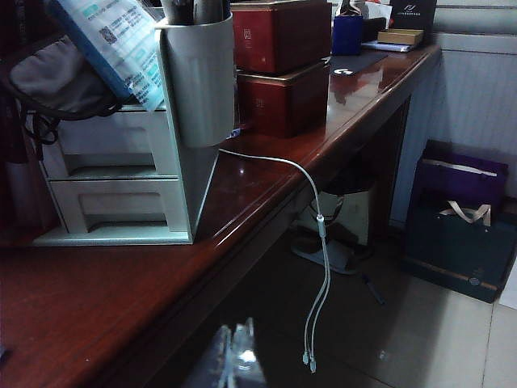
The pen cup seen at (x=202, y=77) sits 21.4 cm from the gripper's fingertips.
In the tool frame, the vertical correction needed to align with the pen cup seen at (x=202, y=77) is 5.1 cm up.
